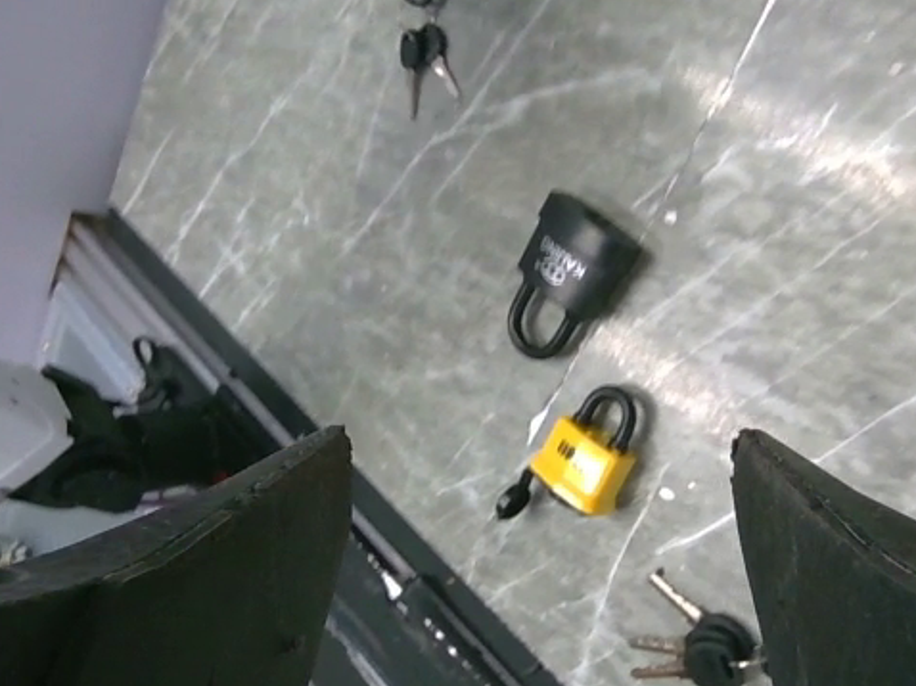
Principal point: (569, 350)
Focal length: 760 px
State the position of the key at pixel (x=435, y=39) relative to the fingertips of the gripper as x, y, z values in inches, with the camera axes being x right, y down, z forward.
(-3.0, -8.4, 12.6)
